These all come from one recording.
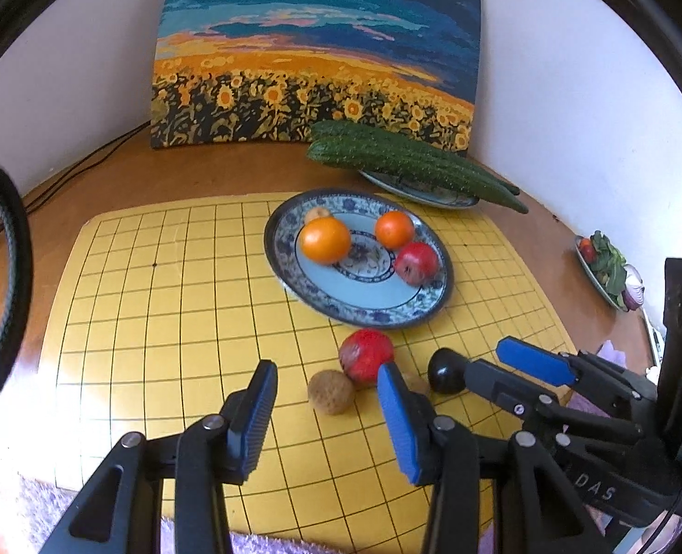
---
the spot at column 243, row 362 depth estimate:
15.0 cm
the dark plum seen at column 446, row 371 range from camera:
15.0 cm
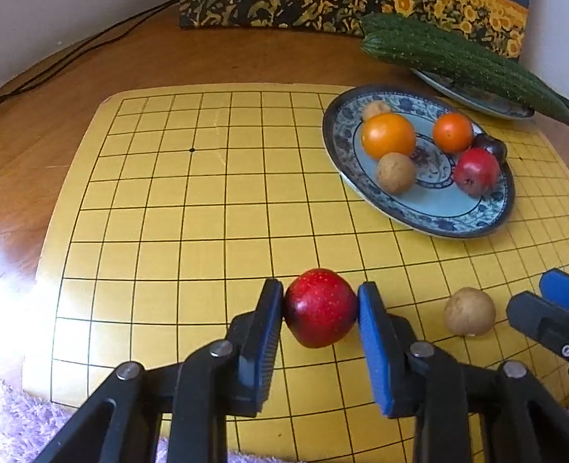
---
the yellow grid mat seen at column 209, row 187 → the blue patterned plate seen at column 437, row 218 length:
13.9 cm
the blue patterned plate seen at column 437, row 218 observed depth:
17.4 cm
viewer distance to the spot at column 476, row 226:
16.7 cm
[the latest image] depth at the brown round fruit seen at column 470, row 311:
12.7 cm
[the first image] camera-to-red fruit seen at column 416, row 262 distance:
19.4 cm
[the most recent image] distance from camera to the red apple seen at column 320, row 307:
11.0 cm
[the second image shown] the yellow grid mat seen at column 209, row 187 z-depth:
18.0 cm
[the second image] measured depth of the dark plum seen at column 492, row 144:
18.3 cm
